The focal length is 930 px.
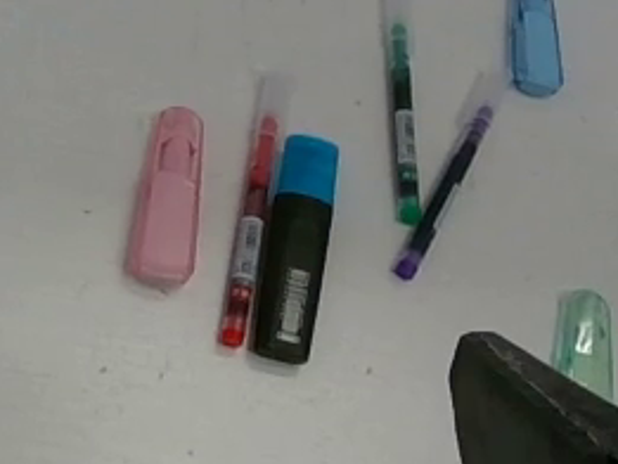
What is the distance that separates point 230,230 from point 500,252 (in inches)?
5.36

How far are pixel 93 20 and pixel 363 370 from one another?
0.203 m

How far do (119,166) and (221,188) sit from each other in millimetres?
46

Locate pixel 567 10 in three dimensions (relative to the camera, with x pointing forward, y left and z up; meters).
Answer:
(0.551, -0.148, 0.128)

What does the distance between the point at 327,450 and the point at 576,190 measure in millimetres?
204

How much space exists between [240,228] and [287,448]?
9.6cm

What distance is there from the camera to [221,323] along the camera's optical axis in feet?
1.262

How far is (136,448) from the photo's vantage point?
35.2cm

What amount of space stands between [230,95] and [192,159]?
4.9 cm

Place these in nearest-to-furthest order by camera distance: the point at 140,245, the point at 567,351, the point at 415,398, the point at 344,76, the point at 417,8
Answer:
the point at 140,245
the point at 415,398
the point at 567,351
the point at 344,76
the point at 417,8

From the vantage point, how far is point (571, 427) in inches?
4.03

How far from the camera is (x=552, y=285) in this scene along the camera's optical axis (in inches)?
18.15

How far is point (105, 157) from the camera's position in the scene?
1.314 ft

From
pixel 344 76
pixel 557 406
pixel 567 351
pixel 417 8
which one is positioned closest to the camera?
pixel 557 406

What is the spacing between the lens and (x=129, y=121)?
0.412 m

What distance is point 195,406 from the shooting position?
1.208 ft

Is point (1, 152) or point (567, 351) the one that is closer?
point (1, 152)

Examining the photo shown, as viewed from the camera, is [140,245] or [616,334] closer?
[140,245]

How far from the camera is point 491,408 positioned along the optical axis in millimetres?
130

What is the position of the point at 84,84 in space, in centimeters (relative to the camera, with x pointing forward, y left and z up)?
(41.2, 10.1, 6.6)

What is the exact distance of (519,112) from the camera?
0.502 m

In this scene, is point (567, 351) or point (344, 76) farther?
point (344, 76)

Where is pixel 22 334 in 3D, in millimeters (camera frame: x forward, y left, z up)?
(354, 112, -40)
